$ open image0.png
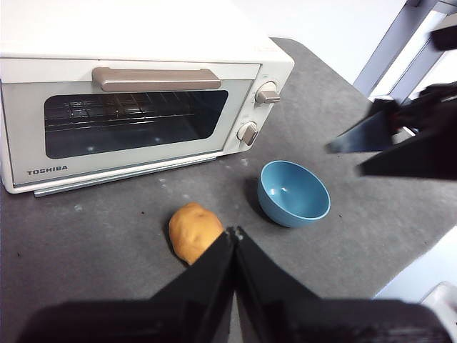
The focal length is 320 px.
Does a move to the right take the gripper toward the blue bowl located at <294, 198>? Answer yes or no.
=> Yes
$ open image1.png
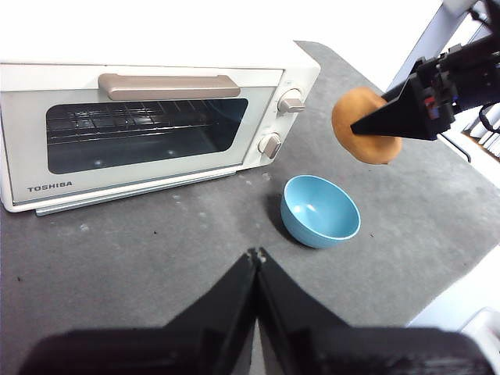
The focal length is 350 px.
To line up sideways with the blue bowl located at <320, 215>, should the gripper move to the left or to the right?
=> Right
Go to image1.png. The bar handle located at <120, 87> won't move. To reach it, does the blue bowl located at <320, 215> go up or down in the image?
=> Up
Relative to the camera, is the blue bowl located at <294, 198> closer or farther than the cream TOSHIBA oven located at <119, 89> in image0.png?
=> Farther
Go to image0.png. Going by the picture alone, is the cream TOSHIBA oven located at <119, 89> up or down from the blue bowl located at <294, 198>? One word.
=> Up
